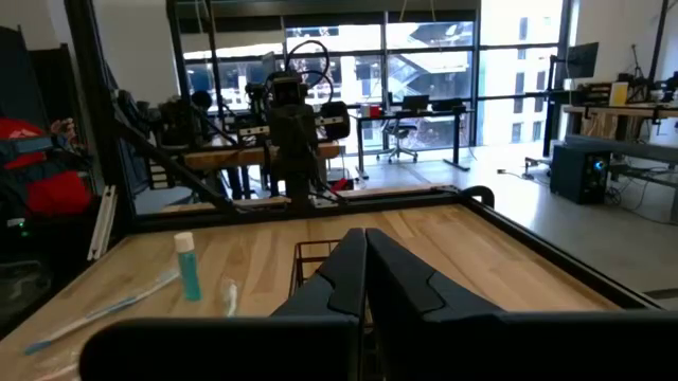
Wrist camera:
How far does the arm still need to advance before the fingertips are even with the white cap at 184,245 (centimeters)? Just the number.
28.6

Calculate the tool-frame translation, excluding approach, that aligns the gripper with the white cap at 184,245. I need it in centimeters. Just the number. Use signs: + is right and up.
-20.4, -16.5

